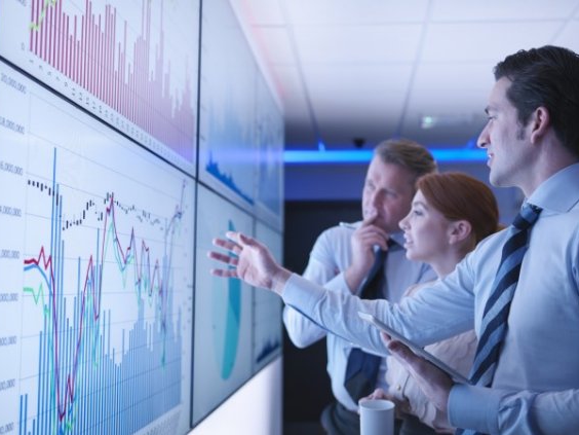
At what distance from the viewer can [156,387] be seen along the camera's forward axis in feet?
4.91

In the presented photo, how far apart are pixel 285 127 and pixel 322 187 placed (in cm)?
116

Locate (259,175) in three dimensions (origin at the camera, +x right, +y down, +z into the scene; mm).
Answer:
(-152, -212, 3069)

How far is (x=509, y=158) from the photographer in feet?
4.22

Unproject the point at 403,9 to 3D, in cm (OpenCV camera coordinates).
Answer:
(52, -93, 272)

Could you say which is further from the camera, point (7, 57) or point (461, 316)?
point (461, 316)

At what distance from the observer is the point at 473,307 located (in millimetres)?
1442

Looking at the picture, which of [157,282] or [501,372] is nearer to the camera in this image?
[501,372]

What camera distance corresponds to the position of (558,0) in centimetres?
259

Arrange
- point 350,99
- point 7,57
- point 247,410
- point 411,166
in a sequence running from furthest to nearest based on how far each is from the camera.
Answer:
point 350,99 → point 247,410 → point 411,166 → point 7,57

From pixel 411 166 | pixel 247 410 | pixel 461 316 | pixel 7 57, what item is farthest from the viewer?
pixel 247 410

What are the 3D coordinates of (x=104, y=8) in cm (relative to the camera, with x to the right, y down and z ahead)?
(-37, -42, 124)

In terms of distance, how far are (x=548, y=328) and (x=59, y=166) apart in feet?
2.96

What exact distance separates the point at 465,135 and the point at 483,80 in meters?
1.49

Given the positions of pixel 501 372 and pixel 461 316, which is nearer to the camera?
pixel 501 372

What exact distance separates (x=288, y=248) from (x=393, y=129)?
1.59 m

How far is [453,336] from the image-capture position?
159 cm

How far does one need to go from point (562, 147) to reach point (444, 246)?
620 millimetres

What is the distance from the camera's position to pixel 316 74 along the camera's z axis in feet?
11.9

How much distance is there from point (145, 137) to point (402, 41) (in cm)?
202

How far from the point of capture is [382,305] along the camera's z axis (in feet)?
5.17

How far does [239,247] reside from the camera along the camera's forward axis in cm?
169

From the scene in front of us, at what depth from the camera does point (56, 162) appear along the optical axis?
3.35 feet
